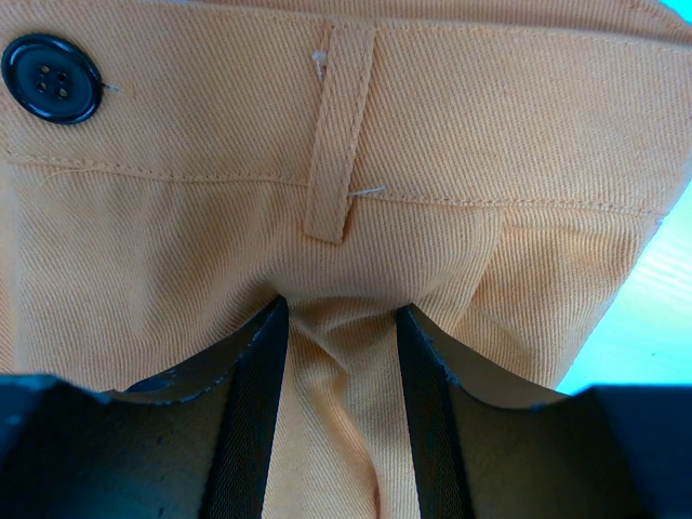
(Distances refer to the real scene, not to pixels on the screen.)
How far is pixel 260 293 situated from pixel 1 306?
90 mm

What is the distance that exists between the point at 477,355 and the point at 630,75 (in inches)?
3.60

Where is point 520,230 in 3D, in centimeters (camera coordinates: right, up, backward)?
(5.3, 0.9, -13.0)

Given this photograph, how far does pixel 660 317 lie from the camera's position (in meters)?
0.158

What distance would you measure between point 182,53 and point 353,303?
8.8 centimetres

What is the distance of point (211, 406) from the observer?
0.215ft

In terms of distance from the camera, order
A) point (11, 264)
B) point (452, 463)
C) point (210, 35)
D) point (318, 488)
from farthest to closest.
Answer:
point (318, 488)
point (11, 264)
point (210, 35)
point (452, 463)

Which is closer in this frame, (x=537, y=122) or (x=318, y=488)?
(x=537, y=122)

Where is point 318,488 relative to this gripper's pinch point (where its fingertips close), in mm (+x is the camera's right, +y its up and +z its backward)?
(-9, -72, -16)

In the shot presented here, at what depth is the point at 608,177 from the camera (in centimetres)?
12.5

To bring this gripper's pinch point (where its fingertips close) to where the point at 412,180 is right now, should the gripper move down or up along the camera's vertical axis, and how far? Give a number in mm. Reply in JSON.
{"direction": "up", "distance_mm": 41}

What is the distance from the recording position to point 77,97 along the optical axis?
11.6 cm

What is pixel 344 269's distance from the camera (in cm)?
13.0

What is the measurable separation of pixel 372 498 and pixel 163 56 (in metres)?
0.173

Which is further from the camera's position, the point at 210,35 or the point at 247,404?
the point at 210,35

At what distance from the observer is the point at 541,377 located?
14.7cm

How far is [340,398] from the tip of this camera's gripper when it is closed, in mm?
33

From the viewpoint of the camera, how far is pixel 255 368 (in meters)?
0.095

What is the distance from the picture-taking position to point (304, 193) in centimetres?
12.7

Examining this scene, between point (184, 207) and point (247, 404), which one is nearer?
point (247, 404)

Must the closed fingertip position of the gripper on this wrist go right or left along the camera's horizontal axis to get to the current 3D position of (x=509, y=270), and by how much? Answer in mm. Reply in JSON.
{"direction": "right", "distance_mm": 55}

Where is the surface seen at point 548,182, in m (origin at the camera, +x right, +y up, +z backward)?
(0.059, 0.023, -0.124)

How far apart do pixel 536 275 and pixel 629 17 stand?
75mm

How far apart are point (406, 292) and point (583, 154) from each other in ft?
0.217

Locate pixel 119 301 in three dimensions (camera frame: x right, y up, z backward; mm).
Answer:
(-78, -14, -143)

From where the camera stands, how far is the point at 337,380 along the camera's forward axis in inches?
5.97

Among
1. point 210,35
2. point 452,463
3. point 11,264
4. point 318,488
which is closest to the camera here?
point 452,463
